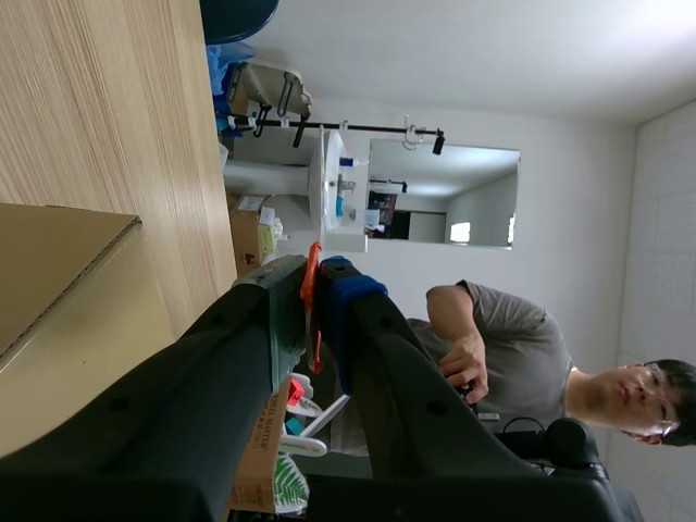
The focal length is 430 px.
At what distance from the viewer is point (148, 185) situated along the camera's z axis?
36.1 centimetres

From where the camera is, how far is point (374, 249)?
2.619 m

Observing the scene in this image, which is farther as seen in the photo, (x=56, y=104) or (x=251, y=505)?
(x=251, y=505)

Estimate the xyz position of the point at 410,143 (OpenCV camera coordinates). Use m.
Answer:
(0.320, -0.656, 2.414)

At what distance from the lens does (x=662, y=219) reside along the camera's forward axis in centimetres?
226.1

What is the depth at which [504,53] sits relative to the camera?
1.809m

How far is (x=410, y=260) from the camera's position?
2.621 metres

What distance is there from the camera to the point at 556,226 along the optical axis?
2.549 metres

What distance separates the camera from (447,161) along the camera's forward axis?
2.617 meters

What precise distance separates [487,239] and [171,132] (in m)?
2.518

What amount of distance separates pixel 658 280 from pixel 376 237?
1580 millimetres

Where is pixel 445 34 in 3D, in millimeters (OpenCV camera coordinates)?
(366, -902, 1693)

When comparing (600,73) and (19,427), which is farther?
(600,73)

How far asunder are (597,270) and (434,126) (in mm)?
1313

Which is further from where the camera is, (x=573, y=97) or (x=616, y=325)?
(x=616, y=325)

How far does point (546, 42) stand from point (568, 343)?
1.743 meters

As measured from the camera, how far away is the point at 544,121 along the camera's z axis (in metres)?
2.488

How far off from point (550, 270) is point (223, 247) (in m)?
2.424

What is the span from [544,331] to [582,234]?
6.137ft

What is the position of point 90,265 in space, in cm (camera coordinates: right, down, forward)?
(-8.5, 0.2, 13.5)

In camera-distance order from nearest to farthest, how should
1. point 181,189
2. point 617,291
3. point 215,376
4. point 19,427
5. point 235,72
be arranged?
point 215,376 < point 19,427 < point 181,189 < point 235,72 < point 617,291

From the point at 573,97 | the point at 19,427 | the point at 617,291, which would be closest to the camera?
the point at 19,427

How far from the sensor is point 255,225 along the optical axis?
204.7cm
